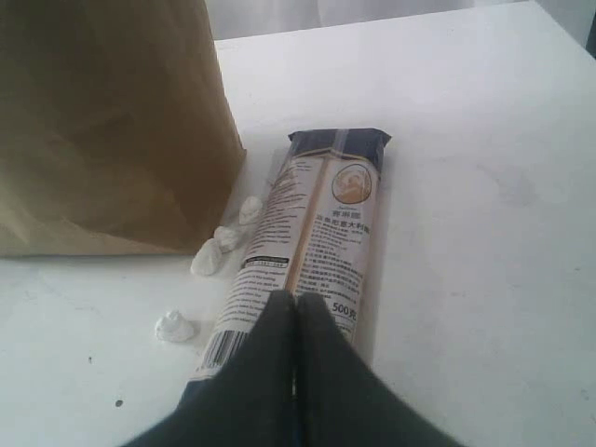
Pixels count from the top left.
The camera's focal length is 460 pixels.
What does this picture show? A long printed packet lies on a white surface beside a large brown object and a few small whitish pieces, with a dark gripper at the bottom edge.
How much distance separates the camera from pixel (86, 200)? 11.9 inches
From the camera, how far is the long dark pasta packet @ (317, 234)? 12.5 inches
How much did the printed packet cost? The photo doesn't show what the packet cost, so I can't tell.
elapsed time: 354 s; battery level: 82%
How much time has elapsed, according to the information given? The elapsed time is 354 s.
Let me check the distance from the long dark pasta packet @ (317, 234) to pixel (82, 332). 7.0 inches
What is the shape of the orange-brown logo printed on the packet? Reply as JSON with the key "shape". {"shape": "round"}
By what amount is pixel (188, 20) deeper than pixel (250, 345)? 8.2 inches
